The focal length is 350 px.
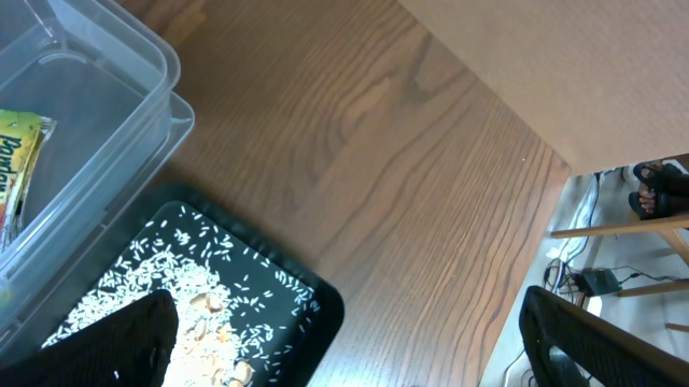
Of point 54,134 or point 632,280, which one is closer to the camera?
point 54,134

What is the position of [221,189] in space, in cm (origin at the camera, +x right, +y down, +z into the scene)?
(-10.8, -0.2, 31.4)

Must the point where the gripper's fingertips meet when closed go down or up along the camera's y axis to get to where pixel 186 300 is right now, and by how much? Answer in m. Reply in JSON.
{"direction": "down", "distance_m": 0.055}

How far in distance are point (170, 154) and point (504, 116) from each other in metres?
0.393

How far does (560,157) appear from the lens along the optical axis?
1.555 ft

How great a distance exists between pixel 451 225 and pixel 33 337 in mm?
382

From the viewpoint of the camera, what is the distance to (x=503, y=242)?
41.7 centimetres

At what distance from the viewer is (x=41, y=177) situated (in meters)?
0.267

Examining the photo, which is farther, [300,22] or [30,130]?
[300,22]

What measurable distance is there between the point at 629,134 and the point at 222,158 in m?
0.438

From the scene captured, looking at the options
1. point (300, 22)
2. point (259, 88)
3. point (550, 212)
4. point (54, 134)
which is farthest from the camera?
point (550, 212)

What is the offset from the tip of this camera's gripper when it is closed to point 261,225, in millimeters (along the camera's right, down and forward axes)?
(-74, -4, 227)

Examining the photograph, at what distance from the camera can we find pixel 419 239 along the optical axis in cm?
37.8

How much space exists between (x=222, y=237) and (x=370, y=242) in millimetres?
144

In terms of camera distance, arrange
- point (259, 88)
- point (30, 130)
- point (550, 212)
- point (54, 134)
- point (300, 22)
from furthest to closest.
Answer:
point (550, 212), point (300, 22), point (259, 88), point (54, 134), point (30, 130)

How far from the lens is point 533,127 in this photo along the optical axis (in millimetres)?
459

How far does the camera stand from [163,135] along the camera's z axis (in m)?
0.292

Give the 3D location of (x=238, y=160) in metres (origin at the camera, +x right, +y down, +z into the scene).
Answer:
(-0.095, -0.029, 0.324)

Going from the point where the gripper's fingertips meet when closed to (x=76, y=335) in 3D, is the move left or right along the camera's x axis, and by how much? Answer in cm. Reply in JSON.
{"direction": "left", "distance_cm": 5.3}

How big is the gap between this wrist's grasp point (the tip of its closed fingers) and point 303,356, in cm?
23.9

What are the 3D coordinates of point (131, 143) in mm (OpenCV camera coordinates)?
(-139, -32, 231)

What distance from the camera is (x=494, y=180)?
16.82 inches

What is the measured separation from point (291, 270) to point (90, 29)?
24.0 centimetres

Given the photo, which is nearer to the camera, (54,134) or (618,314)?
(54,134)

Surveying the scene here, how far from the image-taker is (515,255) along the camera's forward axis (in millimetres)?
420

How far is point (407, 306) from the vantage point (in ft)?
1.180

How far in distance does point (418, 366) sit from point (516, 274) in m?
0.165
